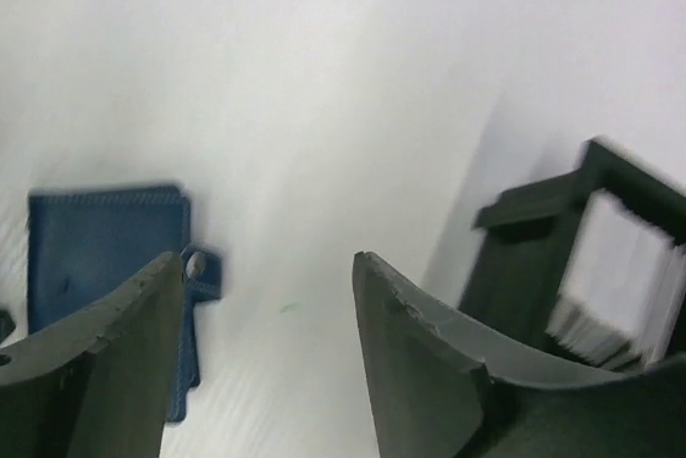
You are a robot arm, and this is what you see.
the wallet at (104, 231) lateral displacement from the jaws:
Left 7.7 centimetres.
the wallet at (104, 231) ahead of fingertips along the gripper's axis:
6.3 centimetres.
